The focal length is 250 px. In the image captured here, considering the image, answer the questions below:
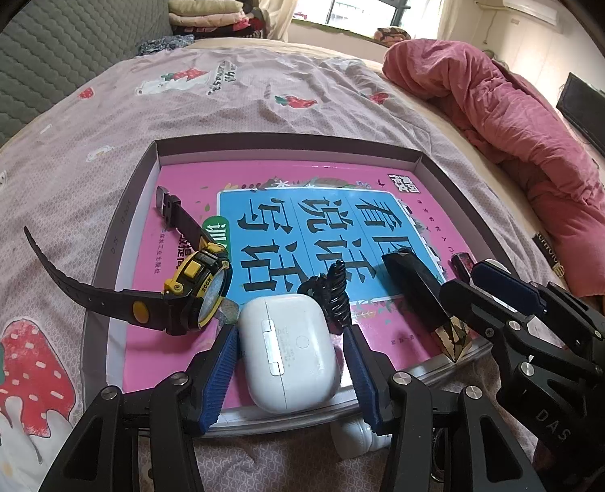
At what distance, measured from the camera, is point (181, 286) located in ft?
0.298

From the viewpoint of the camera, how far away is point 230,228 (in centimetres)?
17.3

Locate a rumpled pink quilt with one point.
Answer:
(519, 122)

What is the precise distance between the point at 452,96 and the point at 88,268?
993 millimetres

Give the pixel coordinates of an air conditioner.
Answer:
(530, 5)

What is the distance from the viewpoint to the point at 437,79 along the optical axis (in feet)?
1.974

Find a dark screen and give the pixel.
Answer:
(589, 117)

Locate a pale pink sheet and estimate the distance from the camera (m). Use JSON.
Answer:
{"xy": [256, 109], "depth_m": 0.320}

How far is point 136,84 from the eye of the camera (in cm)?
36.0

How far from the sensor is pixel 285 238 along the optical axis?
17.5 centimetres

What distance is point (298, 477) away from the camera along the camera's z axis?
8.6cm

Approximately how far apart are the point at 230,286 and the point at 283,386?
7.1 cm

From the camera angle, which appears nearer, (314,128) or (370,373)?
(370,373)

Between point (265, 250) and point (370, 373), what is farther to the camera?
point (265, 250)

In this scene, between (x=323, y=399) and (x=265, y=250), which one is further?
(x=265, y=250)

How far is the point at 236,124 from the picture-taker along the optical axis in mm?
290

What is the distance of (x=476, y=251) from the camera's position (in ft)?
0.673

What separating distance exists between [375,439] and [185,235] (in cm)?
16.4

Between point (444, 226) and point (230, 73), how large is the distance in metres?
0.507

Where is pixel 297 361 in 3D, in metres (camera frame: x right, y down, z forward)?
(-0.002, 0.049, 0.098)

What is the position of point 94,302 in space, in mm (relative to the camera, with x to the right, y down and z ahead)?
(-93, 23, 81)
